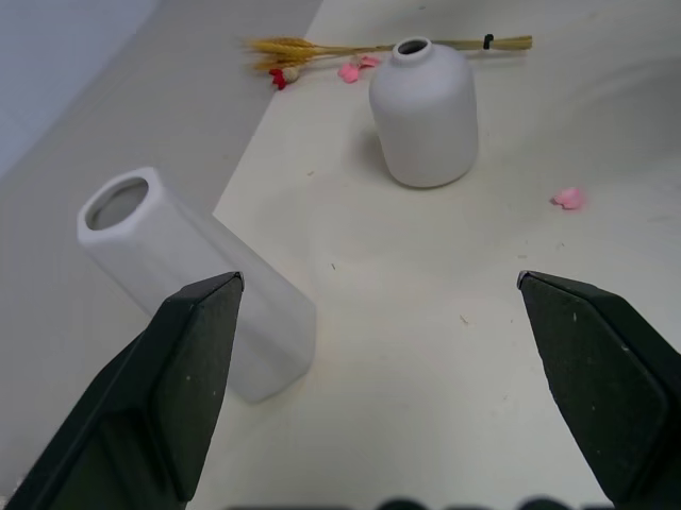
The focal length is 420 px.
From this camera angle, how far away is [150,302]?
19.5 centimetres

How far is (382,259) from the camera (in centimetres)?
29.5

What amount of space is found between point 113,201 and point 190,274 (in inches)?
1.85

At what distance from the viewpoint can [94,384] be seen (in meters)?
0.063

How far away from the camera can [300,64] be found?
1.610ft

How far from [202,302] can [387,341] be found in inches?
7.54

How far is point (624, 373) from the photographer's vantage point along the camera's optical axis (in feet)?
0.213

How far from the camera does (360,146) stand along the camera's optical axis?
375 mm

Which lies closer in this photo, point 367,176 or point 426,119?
point 426,119

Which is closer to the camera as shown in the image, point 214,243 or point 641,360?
point 641,360

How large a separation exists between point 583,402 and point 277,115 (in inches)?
16.86

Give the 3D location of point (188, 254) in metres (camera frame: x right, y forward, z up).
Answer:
(-0.069, 0.190, 0.001)

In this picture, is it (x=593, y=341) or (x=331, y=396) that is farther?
(x=331, y=396)

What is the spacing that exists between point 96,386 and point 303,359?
207mm

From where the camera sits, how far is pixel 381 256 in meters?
0.297

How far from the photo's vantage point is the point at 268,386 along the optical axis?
26.1 centimetres

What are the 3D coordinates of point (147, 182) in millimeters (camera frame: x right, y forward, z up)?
(-83, 178, 32)

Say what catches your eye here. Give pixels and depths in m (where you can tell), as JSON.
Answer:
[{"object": "short vase", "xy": [422, 112], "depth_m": 0.268}, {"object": "tall vase", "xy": [192, 276]}]
